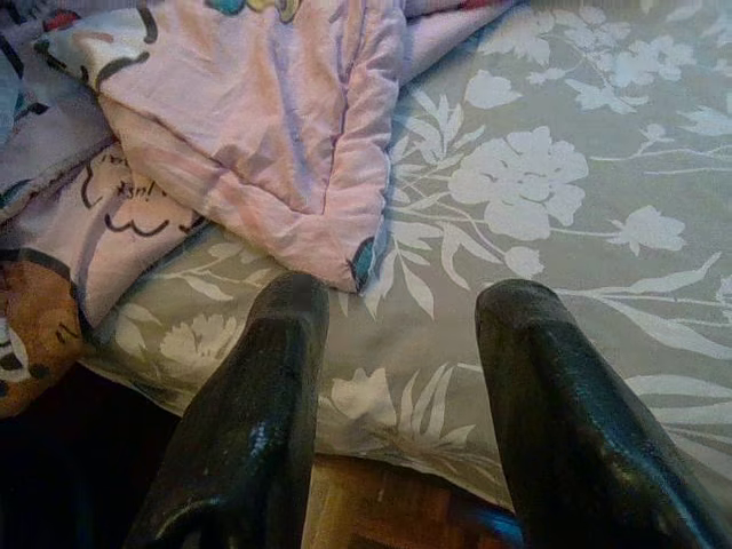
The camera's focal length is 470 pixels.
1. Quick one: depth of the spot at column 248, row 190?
Looks like 29.9 cm.
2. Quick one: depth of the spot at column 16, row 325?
Looks like 30.2 cm.
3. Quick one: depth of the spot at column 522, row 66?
Looks like 36.4 cm.
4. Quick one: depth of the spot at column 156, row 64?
Looks like 31.9 cm.
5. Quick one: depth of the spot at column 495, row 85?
Looks like 35.8 cm.
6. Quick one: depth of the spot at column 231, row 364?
Looks like 6.8 cm.
